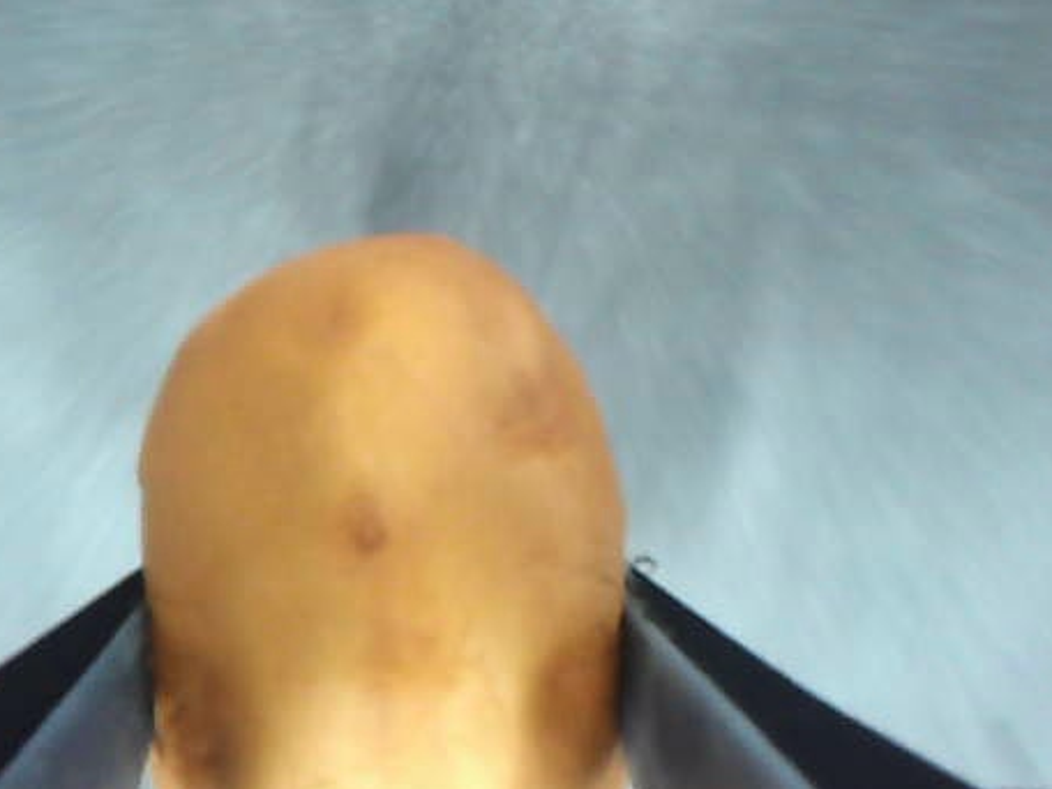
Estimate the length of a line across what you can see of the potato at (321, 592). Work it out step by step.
True span ~ 5.2 cm
Opposite edges: (146, 592), (621, 592)
Span in the image = 621 - 146 = 475 px
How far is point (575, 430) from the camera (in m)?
0.112
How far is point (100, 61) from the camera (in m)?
0.187
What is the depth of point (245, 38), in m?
0.184
